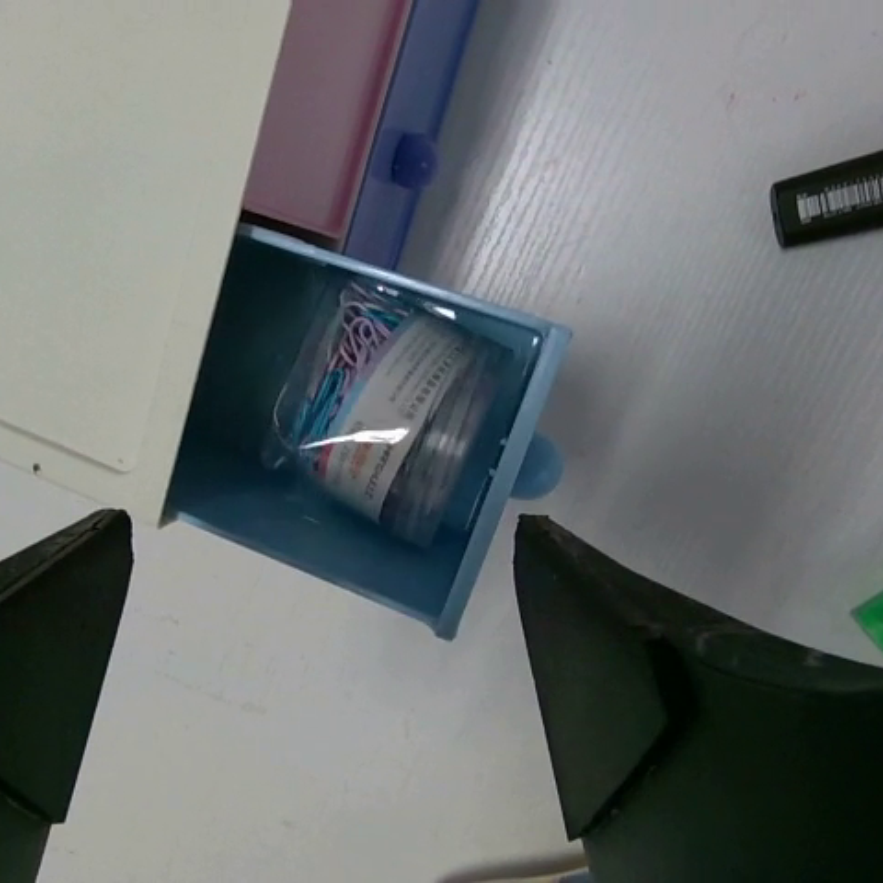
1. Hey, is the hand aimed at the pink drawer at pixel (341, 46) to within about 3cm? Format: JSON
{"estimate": false}
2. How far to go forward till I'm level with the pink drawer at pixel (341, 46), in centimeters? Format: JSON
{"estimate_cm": 11.5}
